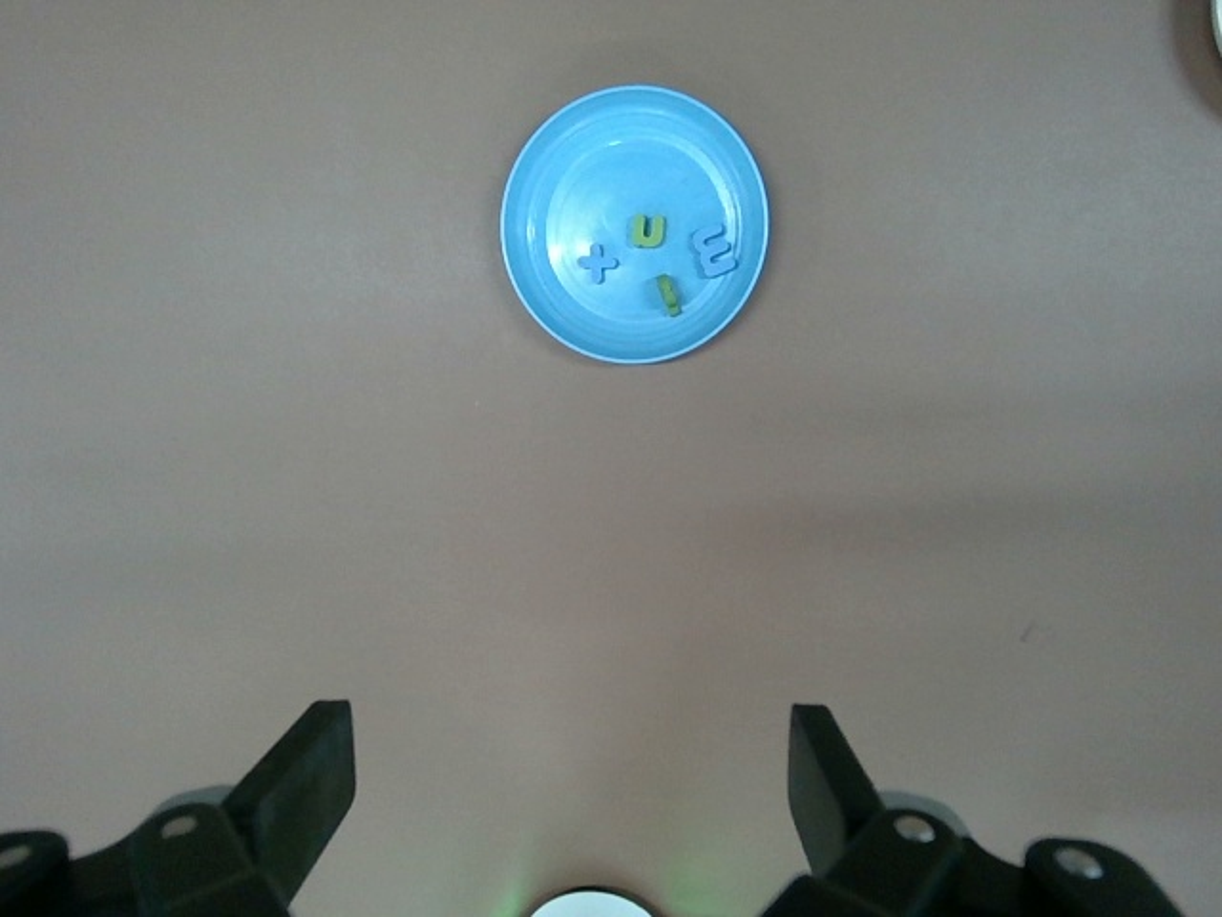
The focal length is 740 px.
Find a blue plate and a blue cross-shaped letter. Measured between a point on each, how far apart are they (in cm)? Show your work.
Blue plate: pixel (634, 211), depth ≈ 56.4 cm
Blue cross-shaped letter: pixel (596, 262), depth ≈ 57.0 cm
Offset in the image plane ≈ 4.8 cm
Depth offset = 57.0 − 56.4 = 0.6 cm
Distance = √(offset in the image plane² + depth offset²) = √(4.8² + 0.6²) = 4.8 cm
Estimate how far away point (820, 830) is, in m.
0.127
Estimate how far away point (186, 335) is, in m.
0.608
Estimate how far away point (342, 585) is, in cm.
64.4
